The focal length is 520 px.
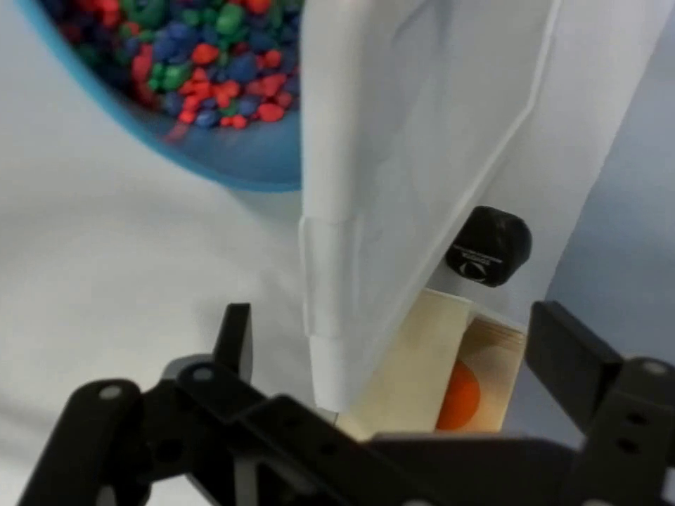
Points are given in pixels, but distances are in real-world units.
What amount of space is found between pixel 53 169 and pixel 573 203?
0.64m

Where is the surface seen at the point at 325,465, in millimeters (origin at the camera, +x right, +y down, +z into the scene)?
(-2, 33, 81)

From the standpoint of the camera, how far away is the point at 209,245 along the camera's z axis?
0.22 meters

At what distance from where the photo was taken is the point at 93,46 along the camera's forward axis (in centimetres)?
16.3

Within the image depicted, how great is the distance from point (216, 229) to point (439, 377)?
161mm

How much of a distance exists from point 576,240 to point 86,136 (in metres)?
0.67

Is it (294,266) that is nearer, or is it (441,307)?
(294,266)

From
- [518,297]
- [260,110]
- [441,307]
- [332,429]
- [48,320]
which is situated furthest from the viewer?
[518,297]

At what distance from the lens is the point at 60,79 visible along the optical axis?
0.16 metres

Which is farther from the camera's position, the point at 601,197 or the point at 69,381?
the point at 601,197

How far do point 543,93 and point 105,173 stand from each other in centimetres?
43.5

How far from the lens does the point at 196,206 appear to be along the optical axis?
0.688ft

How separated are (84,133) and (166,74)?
36 mm

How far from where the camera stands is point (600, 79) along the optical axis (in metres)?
0.63

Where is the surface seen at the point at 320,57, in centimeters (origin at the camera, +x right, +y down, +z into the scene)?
(-0.4, -4.9, 12.9)

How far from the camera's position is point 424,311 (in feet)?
1.03

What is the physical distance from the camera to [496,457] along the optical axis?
0.307ft

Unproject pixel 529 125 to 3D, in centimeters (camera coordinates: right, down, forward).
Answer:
(16.9, -11.3, 47.3)

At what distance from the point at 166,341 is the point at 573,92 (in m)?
0.52

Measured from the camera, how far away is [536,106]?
0.48 meters

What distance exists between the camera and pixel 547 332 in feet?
0.50

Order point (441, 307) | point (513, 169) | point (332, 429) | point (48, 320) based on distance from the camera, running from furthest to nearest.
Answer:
point (513, 169)
point (441, 307)
point (48, 320)
point (332, 429)

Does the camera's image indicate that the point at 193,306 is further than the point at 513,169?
No
